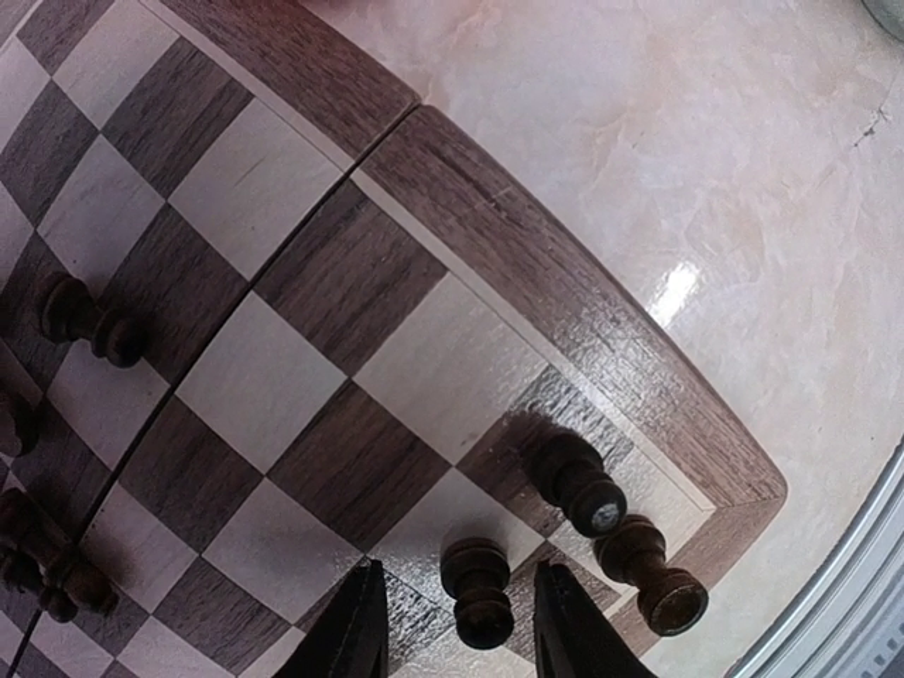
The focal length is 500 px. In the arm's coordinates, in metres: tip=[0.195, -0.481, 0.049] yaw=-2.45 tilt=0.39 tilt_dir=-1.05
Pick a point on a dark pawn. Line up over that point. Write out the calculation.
Dark pawn: pixel (475, 572)
Going straight down, the gripper lands at: (459, 587)
Offset right in the image ≈ 0.003 m
Offset up in the image ≈ 0.001 m
Image right, in the arm's axes = (cos(yaw), sin(yaw)) = (cos(-2.45), sin(-2.45)) = (-0.770, -0.638)
Image up, in the arm's axes = (-sin(yaw), cos(yaw)) = (0.638, -0.770)
Move = offset right × image right + offset up × image up = 0.003 × (-0.770, -0.638) + 0.001 × (0.638, -0.770) = (-0.002, -0.003) m
Target = tip + move = (0.195, -0.481) + (-0.002, -0.003) = (0.193, -0.484) m
Distance to move = √((-0.002)² + (-0.003)²) = 0.004 m
Lined up to begin with (within 0.02 m)? 0.004 < 0.02, so yes
